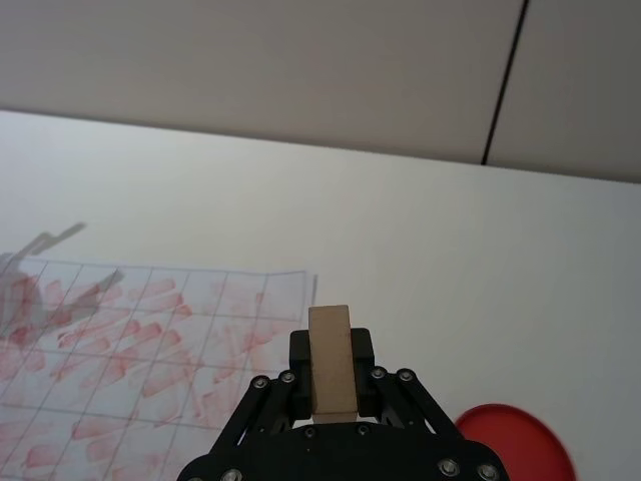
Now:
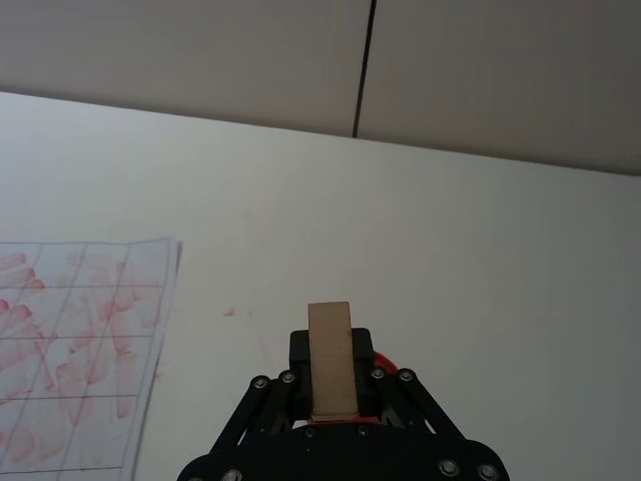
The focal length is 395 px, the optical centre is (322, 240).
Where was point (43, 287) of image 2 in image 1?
[190, 313]
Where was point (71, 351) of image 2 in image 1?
[215, 381]
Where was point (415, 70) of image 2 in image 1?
[566, 92]
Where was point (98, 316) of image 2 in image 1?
[239, 347]
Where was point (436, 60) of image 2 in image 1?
[594, 80]
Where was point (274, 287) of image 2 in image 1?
[414, 329]
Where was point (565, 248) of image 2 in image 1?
out of view
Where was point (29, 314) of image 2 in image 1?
[178, 339]
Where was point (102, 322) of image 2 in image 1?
[243, 353]
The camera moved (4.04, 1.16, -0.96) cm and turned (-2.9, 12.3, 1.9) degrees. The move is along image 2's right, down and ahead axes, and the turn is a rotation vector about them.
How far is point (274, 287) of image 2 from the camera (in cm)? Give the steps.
Match in image 1: (414, 329)
Lens distortion: small
With the camera's turn undone = (414, 329) rotated by (2.9, -12.3, -1.9) degrees = (330, 304)
Shift in x = 330 - 274 = 56 px
Pixels from centre = 330 - 322 = 8 px
Depth = (focal length × move right - pixels from centre × move ahead) / shift = (395 × 4.04 - 8 × (-0.96)) / 56 = (1595.8 - (-7.68)) / 56 = 1603.48 / 56 = 28.6 cm
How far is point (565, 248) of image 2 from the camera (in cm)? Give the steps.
Match in image 1: out of view, so can't triangulate
Depth ≈ 33.3 cm
